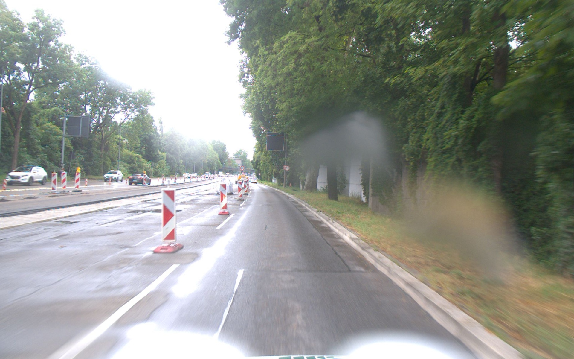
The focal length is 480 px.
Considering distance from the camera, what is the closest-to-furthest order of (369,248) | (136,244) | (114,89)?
1. (369,248)
2. (136,244)
3. (114,89)

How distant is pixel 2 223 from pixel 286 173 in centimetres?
6017

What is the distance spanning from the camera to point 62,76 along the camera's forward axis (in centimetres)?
4834

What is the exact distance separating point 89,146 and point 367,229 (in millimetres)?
64222

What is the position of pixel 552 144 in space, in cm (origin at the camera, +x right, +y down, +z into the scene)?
(411, -47, 759)

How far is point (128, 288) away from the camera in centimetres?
657

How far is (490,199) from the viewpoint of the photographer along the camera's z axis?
13369 mm

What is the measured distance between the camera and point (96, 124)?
67.4m

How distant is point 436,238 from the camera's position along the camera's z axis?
1135cm

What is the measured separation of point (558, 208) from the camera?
25.9 feet

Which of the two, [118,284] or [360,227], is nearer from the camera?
[118,284]

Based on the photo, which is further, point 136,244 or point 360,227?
point 360,227

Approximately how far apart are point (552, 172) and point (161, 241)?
742cm

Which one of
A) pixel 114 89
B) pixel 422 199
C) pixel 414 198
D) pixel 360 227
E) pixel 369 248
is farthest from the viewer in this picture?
pixel 114 89

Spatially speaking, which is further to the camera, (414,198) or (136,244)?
(414,198)

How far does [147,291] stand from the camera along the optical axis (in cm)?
645

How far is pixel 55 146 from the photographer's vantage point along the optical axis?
54.5 meters

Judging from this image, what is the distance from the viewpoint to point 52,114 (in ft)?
200

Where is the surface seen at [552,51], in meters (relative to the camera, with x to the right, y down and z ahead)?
(3.55, -1.61, 6.56)

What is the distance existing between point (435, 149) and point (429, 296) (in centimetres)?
1092

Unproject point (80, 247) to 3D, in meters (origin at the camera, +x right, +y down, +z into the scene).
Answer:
(-4.54, 1.45, 10.36)

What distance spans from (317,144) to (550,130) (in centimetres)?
2345

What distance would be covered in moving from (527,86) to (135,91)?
7812 centimetres
